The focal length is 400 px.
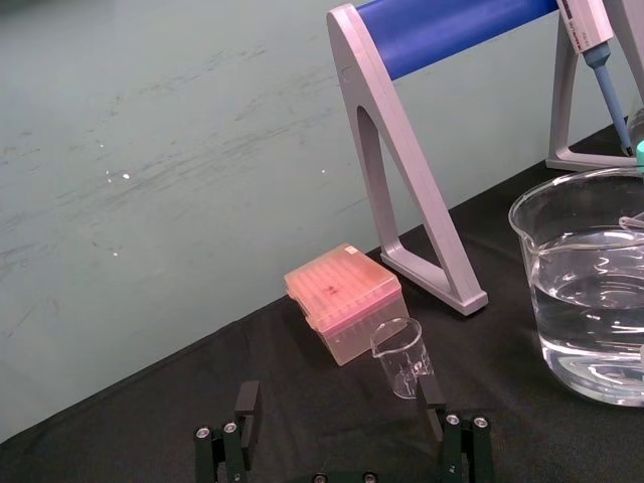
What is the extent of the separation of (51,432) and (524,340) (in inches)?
17.36

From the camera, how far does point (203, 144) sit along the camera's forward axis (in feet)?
1.99

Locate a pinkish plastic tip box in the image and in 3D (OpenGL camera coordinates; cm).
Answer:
[342,312], at (1.3, -5.4, -30.7)

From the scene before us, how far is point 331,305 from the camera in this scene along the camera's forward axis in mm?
316

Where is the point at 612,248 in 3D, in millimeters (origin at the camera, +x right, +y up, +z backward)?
(124, -3, -171)

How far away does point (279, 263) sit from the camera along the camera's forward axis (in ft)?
2.36

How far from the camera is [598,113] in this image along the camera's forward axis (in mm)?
840

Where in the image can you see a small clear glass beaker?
(404,354)

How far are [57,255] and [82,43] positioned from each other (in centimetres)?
30.1

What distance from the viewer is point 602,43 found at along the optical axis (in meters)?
0.29

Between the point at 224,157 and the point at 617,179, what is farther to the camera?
the point at 224,157

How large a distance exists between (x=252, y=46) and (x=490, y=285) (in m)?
0.48

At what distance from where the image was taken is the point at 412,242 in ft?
1.51

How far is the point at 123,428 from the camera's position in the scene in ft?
1.18

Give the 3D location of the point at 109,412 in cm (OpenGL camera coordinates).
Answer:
(-21.1, -16.6, -38.6)

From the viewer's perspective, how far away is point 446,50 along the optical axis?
0.30m

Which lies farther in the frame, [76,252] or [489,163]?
[489,163]

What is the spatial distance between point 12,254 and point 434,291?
595mm
